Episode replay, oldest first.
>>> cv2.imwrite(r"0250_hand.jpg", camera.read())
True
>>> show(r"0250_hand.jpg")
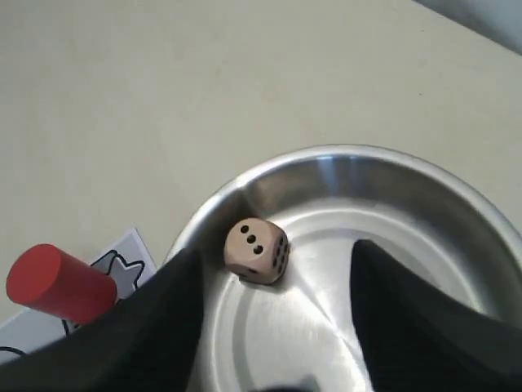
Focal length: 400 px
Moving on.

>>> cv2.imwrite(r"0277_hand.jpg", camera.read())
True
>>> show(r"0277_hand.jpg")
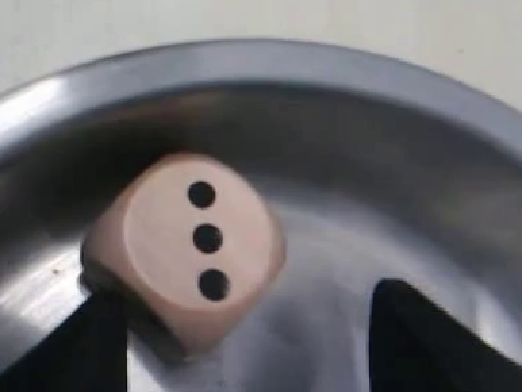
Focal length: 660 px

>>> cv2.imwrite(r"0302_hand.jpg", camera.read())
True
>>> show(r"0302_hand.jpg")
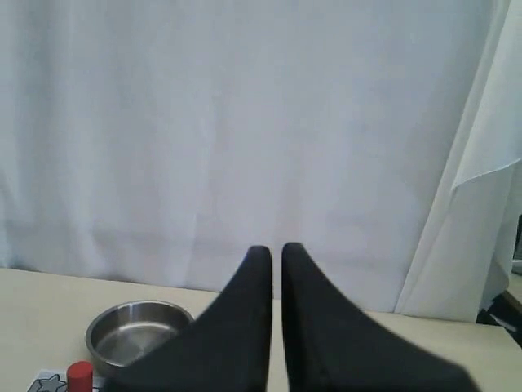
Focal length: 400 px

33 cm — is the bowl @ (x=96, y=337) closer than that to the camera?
No.
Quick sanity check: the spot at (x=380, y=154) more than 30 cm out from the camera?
Yes.
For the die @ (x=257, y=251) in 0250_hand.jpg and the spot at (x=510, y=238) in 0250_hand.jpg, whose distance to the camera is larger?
The die @ (x=257, y=251) in 0250_hand.jpg.
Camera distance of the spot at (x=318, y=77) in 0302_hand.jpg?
76.5 cm.
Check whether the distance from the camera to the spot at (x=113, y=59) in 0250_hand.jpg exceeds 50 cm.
No.
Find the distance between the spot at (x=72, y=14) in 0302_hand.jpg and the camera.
75.6 cm.
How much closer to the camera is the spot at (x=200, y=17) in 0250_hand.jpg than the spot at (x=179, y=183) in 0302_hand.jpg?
44.0 cm.
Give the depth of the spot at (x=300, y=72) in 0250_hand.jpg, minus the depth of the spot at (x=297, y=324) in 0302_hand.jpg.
25.0 cm.
